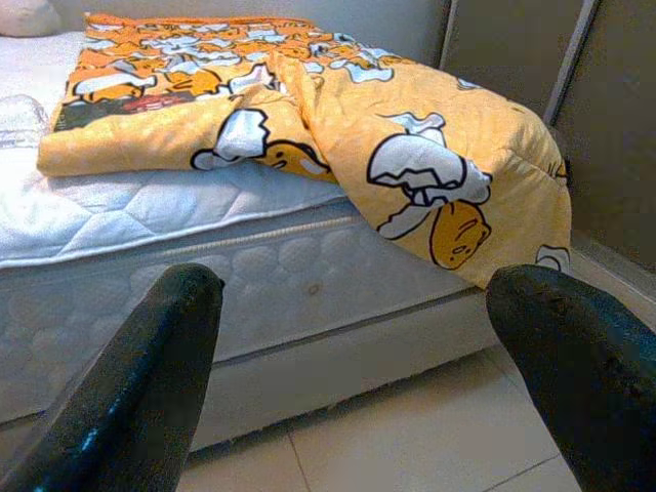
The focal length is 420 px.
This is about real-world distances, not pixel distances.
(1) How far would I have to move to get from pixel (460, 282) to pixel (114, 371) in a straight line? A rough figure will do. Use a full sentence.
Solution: The Euclidean distance from pixel (460, 282) to pixel (114, 371) measures 28 in.
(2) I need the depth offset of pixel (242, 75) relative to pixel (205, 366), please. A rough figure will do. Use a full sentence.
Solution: Pixel (242, 75) is more remote from the camera than pixel (205, 366) by 25 in.
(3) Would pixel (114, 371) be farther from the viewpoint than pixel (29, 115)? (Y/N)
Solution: N.
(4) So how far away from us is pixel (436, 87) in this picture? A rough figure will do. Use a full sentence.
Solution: Pixel (436, 87) has a depth from the camera of 31 in.
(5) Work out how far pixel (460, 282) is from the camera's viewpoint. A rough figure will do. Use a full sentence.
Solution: The z-distance from the camera to pixel (460, 282) is 29 in.
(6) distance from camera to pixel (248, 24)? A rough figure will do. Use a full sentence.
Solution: Relative to the camera, pixel (248, 24) sits at a depth of 55 in.
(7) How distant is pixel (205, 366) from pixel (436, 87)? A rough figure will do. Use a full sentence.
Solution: The actual distance between pixel (436, 87) and pixel (205, 366) is close to 31 in.
